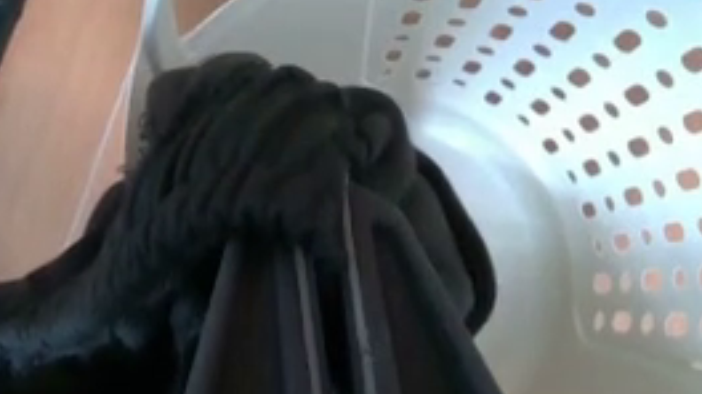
Prompt: From the camera's point of view, is the surface at (535, 38) or the surface at (33, 129) farther away? Tell me briefly.
Response: That would be the surface at (33, 129).

Prompt: What distance is the surface at (259, 27) from the camera at? Report lengths in centimetres. Roughly is fine. Tell me briefly.
Response: Somewhere near 52 centimetres.

Prompt: How far into the scene is the surface at (206, 158), counting from the camera? Report lengths in centimetres. Roughly is fine. Tell me briefly.
Response: Roughly 12 centimetres.

